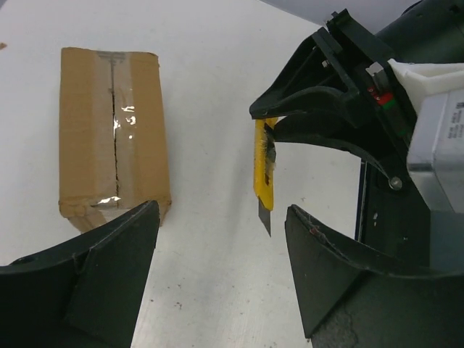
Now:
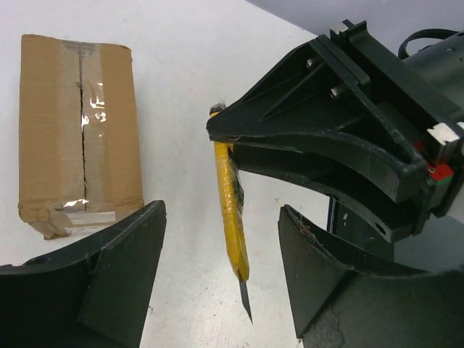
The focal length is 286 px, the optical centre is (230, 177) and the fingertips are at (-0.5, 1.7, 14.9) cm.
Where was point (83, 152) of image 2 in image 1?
[115, 153]
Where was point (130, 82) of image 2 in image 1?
[157, 86]
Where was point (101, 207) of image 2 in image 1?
[131, 204]
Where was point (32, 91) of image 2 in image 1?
[70, 98]
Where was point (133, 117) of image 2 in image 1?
[160, 119]
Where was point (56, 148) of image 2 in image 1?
[91, 150]
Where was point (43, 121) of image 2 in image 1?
[79, 125]
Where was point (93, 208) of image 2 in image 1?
[124, 205]
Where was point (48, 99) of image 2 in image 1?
[84, 105]
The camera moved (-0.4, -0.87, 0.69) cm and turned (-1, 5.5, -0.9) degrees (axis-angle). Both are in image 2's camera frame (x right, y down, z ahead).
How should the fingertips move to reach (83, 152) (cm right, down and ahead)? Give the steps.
Match in image 1: (115, 153)
Lens distortion: small
With the camera's turn undone = (115, 153) rotated by (1, -5.5, 0.9) degrees = (82, 145)
Parallax in y = 145 - 152 = -7 px, too small to triangulate
Depth by eye ≈ 29.0 cm
Right of the camera = (x - centre x) · depth / focal length = (83 - 230) · 29.0 / 286 = -14.9 cm
Down from the camera = (y - centre y) · depth / focal length = (152 - 177) · 29.0 / 286 = -2.5 cm
From the fingertips = (right, down, depth) - fingertips = (-14.9, -2.5, 29.0) - (-0.5, 1.7, 14.9) = (-14.4, -4.2, 14.1) cm
Between the fingers? no
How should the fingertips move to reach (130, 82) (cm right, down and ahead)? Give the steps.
Match in image 1: (157, 86)
Lens distortion: small
With the camera's turn undone = (157, 86) rotated by (1, -5.5, 0.9) degrees = (128, 76)
Parallax in y = 76 - 82 = -6 px, too small to triangulate
Depth by eye ≈ 33.1 cm
Right of the camera ≈ -11.7 cm
Down from the camera ≈ -11.1 cm
From the fingertips = (right, down, depth) - fingertips = (-11.7, -11.1, 33.1) - (-0.5, 1.7, 14.9) = (-11.2, -12.8, 18.2) cm
Between the fingers? no
